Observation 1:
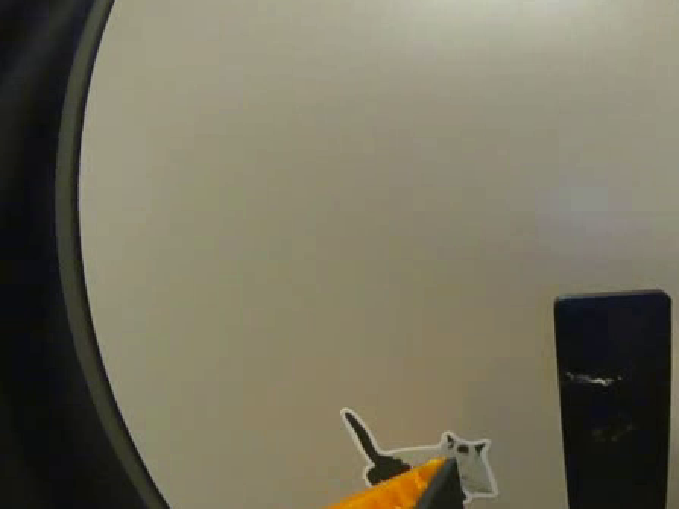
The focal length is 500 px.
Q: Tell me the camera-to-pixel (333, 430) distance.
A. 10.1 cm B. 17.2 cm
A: B
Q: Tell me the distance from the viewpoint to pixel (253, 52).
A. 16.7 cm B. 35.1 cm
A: A
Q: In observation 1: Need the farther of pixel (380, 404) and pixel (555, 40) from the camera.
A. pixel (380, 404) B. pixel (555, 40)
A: A
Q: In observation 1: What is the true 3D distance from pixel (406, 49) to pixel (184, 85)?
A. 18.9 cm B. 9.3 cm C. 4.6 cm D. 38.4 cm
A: B
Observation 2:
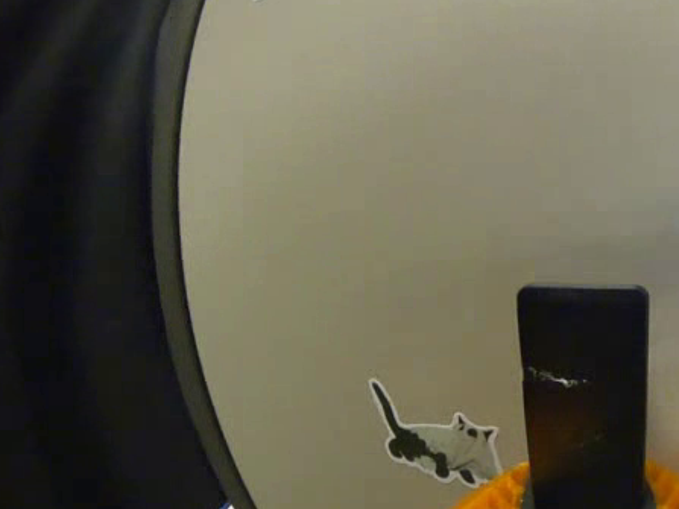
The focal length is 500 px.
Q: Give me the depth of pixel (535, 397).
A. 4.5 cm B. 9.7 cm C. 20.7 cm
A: B
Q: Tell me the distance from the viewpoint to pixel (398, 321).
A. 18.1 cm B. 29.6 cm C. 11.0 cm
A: A
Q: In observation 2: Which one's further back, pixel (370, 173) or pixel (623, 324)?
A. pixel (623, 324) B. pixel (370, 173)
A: B
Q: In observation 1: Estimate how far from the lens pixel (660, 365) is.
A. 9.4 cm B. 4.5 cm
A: A
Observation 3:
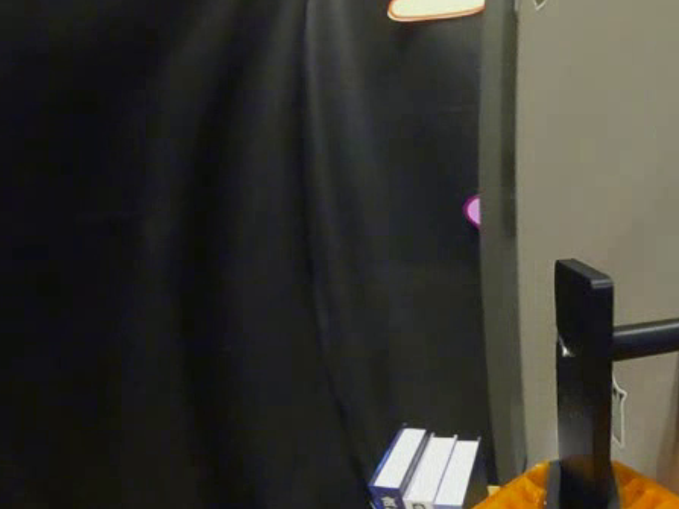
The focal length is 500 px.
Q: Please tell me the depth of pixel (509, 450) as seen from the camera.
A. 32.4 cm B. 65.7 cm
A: A
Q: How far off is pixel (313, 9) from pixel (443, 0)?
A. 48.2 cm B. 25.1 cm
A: B
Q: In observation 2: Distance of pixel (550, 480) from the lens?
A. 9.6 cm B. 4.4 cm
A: A
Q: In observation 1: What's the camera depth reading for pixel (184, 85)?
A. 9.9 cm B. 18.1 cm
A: B
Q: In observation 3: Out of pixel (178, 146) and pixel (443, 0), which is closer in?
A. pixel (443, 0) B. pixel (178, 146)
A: B
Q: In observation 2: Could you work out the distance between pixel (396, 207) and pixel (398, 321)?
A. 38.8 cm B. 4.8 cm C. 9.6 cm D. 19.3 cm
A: B
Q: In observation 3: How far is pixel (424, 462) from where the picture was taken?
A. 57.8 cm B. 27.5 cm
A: A
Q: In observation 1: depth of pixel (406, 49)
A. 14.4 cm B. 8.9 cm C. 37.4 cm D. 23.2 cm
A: A
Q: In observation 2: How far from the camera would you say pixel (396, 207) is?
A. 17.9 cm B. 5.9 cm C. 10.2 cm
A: A
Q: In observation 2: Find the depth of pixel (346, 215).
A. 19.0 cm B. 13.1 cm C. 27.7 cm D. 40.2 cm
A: A
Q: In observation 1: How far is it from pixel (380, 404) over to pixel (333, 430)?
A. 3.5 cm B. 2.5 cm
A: B
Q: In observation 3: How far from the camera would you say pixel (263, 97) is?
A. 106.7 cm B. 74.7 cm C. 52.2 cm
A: B
